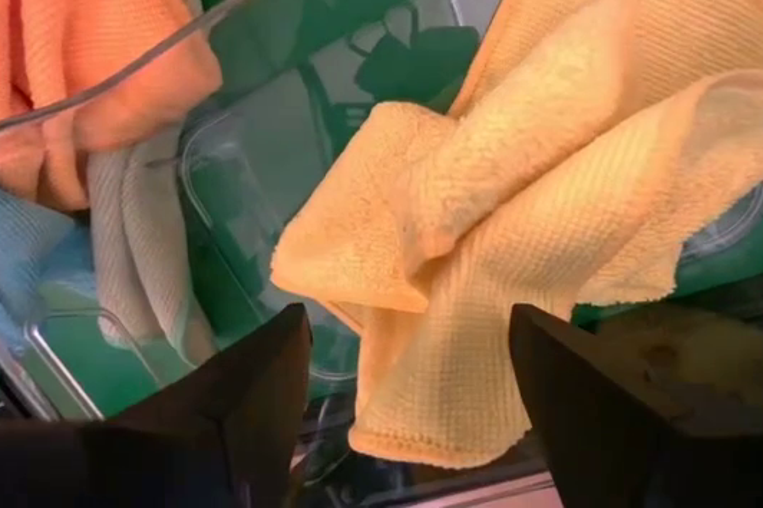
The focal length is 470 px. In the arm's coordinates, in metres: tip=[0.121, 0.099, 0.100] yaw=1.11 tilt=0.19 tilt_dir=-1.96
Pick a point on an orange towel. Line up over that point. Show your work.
Orange towel: at (13, 48)
Spot straight below the gripper: (426, 293)
Gap right in the picture ≈ -0.133 m
Gap up in the picture ≈ 0.063 m
Picture right, in the arm's axes = (cos(yaw), sin(yaw)) = (cos(1.11), sin(1.11)) = (0.445, 0.896)
Picture up, in the arm's axes = (-sin(yaw), cos(yaw)) = (-0.896, 0.445)
Move = gap right · picture right + gap up · picture up = -0.133 · (0.445, 0.896) + 0.063 · (-0.896, 0.445) = (-0.116, -0.091) m
Target = tip + move = (0.121, 0.099) + (-0.116, -0.091) = (0.005, 0.008) m
Length of the move = √((-0.116)² + (-0.091)²) = 0.147 m
Lined up before moving (within 0.02 m)? 0.147 ≥ 0.02, so no
